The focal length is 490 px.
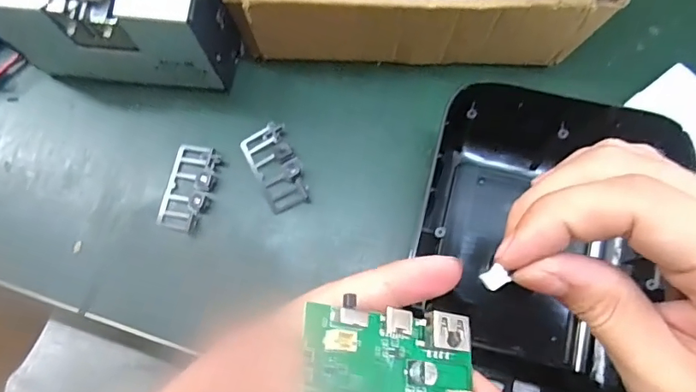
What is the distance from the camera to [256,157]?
30.3 centimetres

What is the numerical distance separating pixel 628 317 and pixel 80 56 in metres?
0.300

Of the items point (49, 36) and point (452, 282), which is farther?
point (49, 36)

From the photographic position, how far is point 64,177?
0.304m

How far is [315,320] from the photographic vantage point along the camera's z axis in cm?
13.0

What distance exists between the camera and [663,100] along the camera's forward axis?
30.5cm

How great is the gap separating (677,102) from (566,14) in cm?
10.6

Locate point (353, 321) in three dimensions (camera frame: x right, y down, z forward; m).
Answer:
(0.001, 0.033, 0.130)

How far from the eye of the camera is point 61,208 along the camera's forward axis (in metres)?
0.297

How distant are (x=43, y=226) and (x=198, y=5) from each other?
16.2 cm

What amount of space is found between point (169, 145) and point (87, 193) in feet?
0.187

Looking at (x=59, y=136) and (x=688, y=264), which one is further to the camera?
(x=59, y=136)

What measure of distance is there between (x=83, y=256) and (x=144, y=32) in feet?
0.437

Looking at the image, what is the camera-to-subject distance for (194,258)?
0.941ft

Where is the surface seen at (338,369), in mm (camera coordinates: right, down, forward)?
(-3, 45, 129)

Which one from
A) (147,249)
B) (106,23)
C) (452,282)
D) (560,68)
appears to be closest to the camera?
(452,282)

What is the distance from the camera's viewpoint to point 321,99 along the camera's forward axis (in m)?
0.315

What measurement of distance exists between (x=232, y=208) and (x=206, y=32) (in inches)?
3.98

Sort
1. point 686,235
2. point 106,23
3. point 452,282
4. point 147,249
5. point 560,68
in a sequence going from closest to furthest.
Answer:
point 686,235, point 452,282, point 106,23, point 147,249, point 560,68

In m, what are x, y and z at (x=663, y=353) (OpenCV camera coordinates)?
(0.089, 0.044, 0.139)

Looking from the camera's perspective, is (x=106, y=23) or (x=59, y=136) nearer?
(x=106, y=23)

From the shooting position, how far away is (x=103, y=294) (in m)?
0.280

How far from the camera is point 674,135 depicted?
0.235 m
